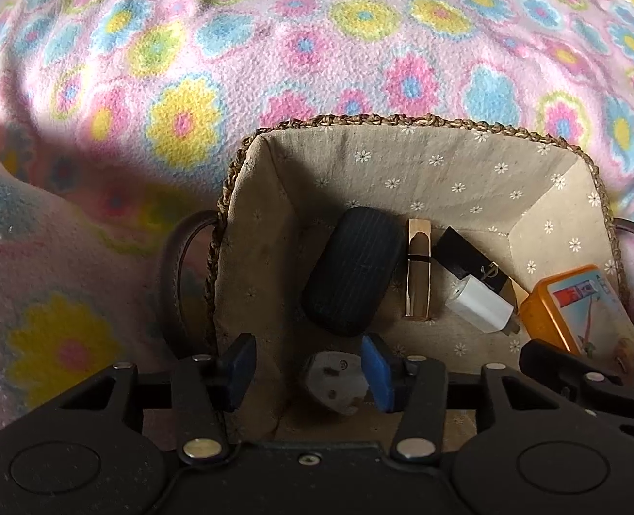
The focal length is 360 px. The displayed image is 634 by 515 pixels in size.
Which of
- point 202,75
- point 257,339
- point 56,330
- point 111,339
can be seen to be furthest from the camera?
point 202,75

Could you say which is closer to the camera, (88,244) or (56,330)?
(56,330)

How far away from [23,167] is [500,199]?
0.36 m

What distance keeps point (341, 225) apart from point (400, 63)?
118 mm

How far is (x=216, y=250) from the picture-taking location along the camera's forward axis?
6.83 inches

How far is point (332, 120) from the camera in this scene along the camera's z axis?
7.55 inches

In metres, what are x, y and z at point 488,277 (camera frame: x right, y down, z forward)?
(0.119, 0.014, 0.231)

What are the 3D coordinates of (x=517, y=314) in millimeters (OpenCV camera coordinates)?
(146, 41, 234)

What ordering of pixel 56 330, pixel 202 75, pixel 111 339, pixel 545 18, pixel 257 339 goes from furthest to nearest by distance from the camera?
pixel 545 18 > pixel 202 75 > pixel 257 339 > pixel 111 339 > pixel 56 330

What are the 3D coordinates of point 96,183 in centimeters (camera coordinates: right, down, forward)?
(-16.5, -5.6, 23.3)

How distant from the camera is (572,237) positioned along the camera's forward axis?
197mm

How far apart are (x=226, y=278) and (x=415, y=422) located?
12.4cm

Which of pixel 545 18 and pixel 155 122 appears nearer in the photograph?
pixel 155 122

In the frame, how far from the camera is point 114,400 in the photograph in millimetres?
72

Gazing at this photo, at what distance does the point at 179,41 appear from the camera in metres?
0.22

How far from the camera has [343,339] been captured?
23.5 centimetres

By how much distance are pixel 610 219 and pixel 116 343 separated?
0.28 metres

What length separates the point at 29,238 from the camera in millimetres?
117

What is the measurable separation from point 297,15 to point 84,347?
24.3 centimetres

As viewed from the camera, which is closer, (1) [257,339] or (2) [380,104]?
(1) [257,339]

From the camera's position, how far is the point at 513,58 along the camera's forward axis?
0.681ft

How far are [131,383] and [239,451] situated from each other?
0.134 ft

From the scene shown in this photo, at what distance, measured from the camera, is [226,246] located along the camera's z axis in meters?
0.17
